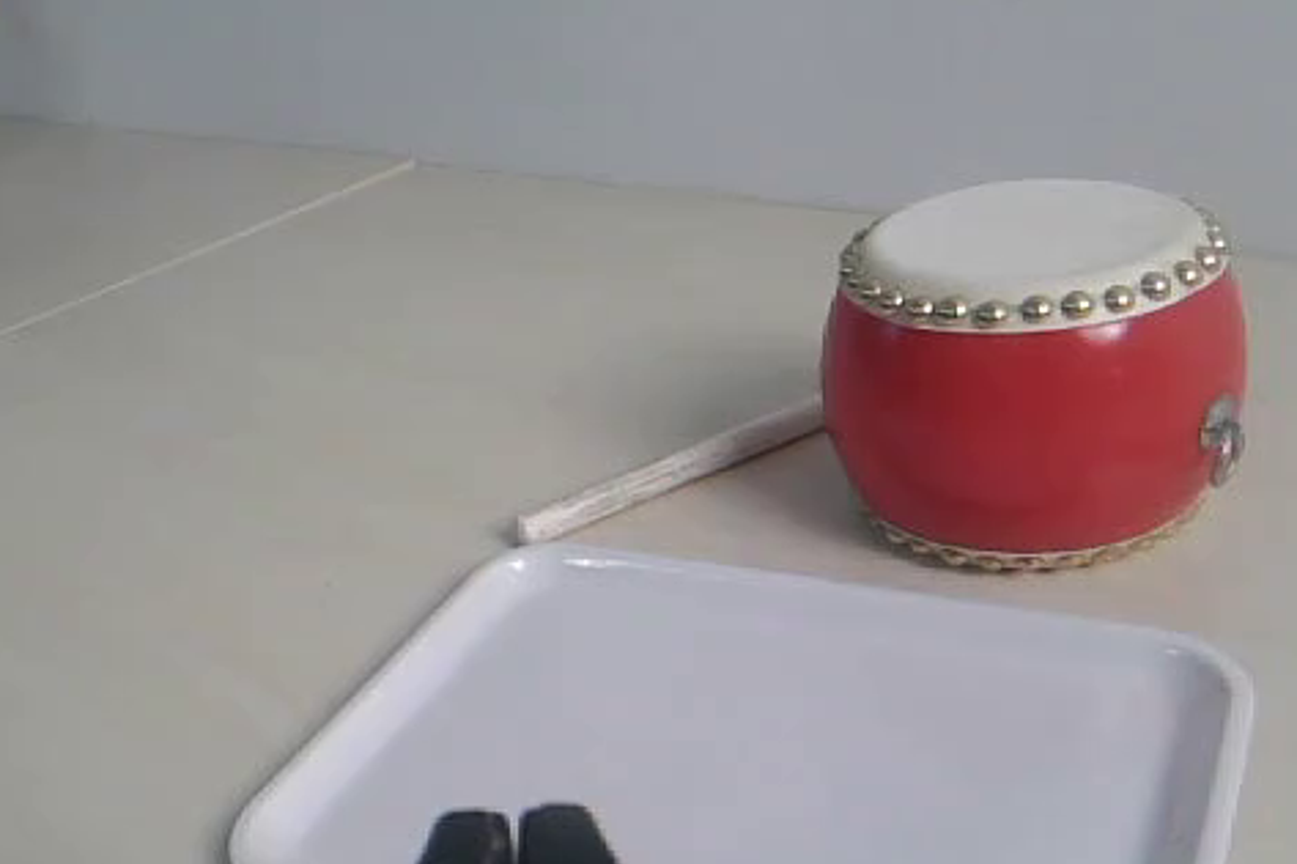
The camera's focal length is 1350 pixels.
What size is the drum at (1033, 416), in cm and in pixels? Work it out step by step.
Physical span ≈ 14.2 cm
Edge pixels: (1033, 182), (1033, 566)
Span in pixels = 566 − 182 = 384 px
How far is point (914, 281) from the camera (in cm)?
45.2
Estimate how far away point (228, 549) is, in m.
0.59
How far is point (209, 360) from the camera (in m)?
0.79
